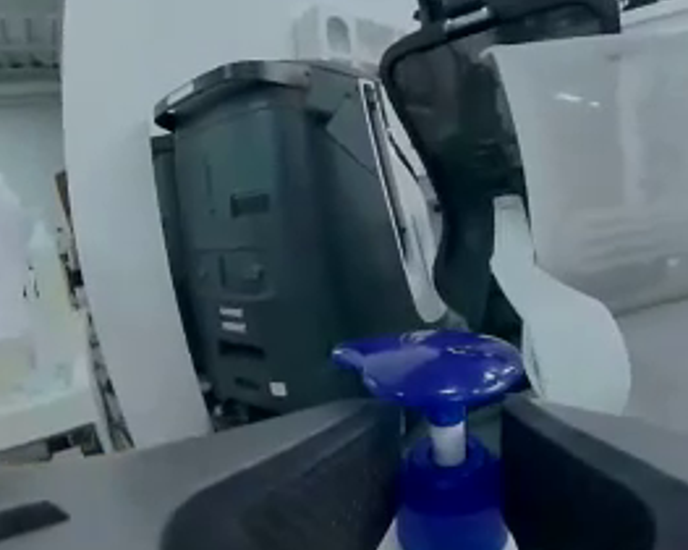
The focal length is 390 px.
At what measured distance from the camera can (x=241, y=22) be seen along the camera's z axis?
1.909m

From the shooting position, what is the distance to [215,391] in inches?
46.23

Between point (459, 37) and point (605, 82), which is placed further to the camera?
point (459, 37)

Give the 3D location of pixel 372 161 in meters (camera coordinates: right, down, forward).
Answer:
(0.066, -0.286, 0.978)

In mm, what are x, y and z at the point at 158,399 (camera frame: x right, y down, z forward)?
(-522, 350, 1115)

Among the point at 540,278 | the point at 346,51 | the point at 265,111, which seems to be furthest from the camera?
the point at 346,51

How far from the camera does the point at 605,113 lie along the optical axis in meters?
0.426

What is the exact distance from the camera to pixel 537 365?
0.639ft

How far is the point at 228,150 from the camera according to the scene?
92.2 centimetres

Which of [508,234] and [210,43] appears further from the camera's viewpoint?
[210,43]

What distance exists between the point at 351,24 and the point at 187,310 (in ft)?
6.502

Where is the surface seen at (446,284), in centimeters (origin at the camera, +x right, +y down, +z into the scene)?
(22.5, 2.4, 87.2)

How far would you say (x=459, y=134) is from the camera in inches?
28.27

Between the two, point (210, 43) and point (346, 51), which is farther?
point (346, 51)

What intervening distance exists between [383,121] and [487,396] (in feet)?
3.356

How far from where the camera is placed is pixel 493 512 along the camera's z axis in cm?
10.2

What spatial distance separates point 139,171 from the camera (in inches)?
42.97

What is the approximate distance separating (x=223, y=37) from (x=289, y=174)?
58.38 inches

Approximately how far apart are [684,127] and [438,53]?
1.519 feet

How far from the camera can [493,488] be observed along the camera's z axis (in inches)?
4.02

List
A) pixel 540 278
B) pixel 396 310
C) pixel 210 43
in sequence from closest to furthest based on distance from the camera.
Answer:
pixel 540 278 → pixel 396 310 → pixel 210 43

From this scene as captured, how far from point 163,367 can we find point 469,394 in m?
1.193

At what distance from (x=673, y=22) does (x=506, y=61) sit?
475.4cm
